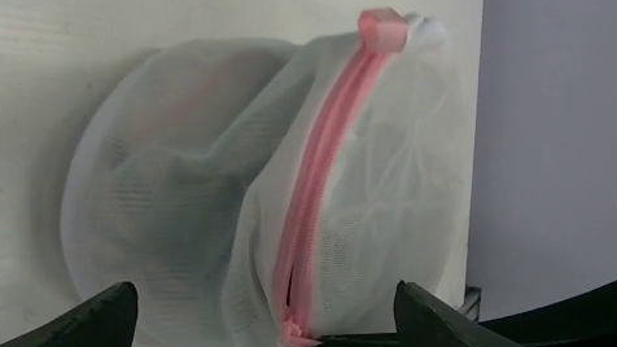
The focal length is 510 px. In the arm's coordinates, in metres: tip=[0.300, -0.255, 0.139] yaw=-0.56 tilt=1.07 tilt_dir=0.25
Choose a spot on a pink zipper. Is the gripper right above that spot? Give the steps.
Pink zipper: pixel (301, 231)
Going straight down, the gripper lands at: (89, 238)
Error right in the picture ≈ 0.018 m
Error up in the picture ≈ 0.013 m
Picture right, in the arm's axes = (cos(yaw), sin(yaw)) = (cos(-0.56), sin(-0.56)) = (0.847, -0.531)
Picture up, in the arm's axes = (-sin(yaw), cos(yaw)) = (0.531, 0.847)
Move = error right × picture right + error up × picture up = 0.018 × (0.847, -0.531) + 0.013 × (0.531, 0.847) = (0.022, 0.001) m
Goal = tip + move = (0.300, -0.255) + (0.022, 0.001) = (0.322, -0.254) m
Length of the move = √(0.022² + 0.001²) = 0.022 m
Lined up (within 0.02 m)? 0.022 ≥ 0.02, so no
